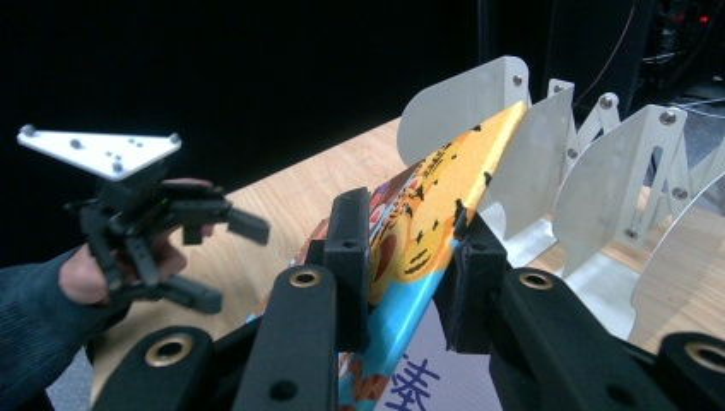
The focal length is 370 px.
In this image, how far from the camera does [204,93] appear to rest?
875 millimetres

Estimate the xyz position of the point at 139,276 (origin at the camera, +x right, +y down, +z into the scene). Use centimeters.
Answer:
(-16.1, 5.2, 26.7)

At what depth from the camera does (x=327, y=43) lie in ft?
3.33

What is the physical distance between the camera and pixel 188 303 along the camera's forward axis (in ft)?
0.85

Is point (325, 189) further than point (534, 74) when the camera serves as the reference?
No

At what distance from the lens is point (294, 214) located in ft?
1.66

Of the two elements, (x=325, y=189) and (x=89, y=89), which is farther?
(x=89, y=89)

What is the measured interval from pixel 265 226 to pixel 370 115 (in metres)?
0.93

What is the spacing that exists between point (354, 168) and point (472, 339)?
0.49 m

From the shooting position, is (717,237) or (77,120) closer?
(717,237)

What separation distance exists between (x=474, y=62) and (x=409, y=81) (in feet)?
1.01

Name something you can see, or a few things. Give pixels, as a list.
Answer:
- cover [411, 232]

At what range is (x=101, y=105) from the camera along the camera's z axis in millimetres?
779

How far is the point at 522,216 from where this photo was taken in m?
0.36

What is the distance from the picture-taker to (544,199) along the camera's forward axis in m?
0.36

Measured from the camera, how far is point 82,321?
329mm

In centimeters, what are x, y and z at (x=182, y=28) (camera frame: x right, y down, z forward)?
(-39.2, -38.5, 80.6)

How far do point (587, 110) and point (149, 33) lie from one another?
143.9 centimetres
